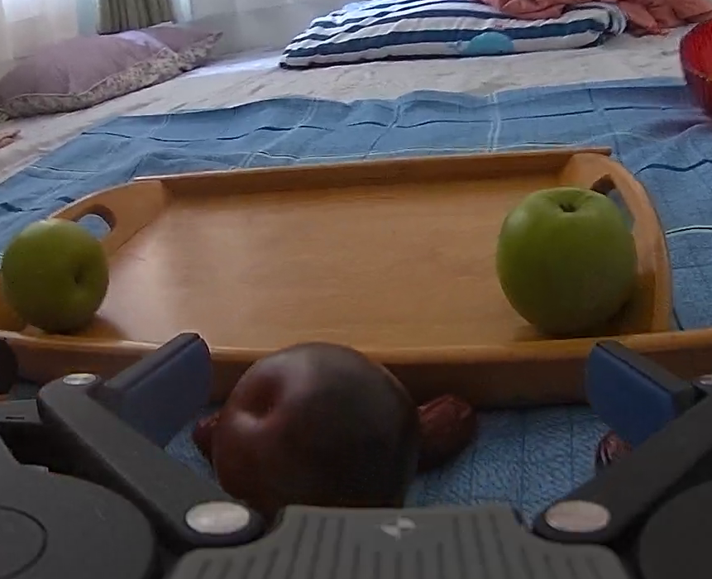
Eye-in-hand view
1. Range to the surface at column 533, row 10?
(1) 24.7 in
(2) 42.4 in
(2) 42.4 in
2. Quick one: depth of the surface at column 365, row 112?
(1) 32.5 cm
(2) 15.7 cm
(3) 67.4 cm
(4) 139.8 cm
(3) 67.4 cm
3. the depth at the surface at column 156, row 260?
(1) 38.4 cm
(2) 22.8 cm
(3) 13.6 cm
(1) 38.4 cm
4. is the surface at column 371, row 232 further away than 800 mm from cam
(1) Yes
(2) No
(2) No
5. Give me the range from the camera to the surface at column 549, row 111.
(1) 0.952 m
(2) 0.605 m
(2) 0.605 m
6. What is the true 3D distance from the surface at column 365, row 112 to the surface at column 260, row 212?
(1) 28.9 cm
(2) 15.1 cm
(1) 28.9 cm
